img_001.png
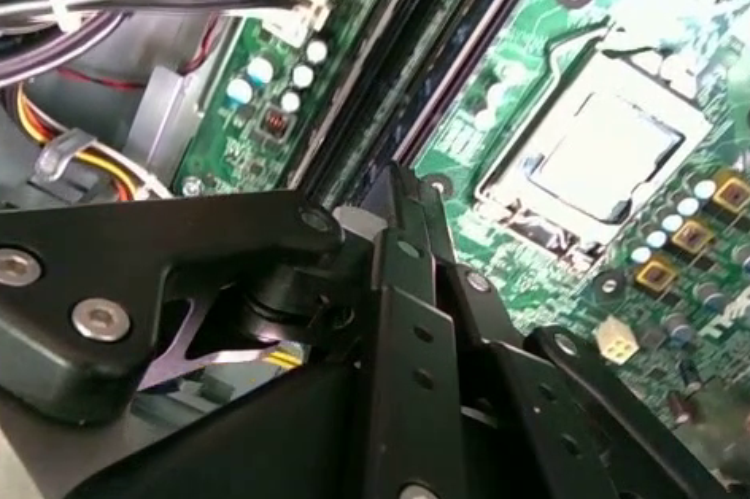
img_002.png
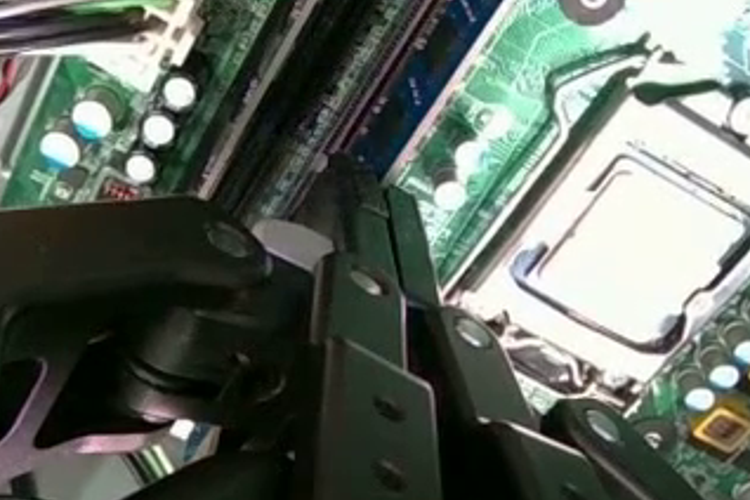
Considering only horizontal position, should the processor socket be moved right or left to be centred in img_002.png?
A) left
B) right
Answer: A) left
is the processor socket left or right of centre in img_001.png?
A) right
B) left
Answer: A) right
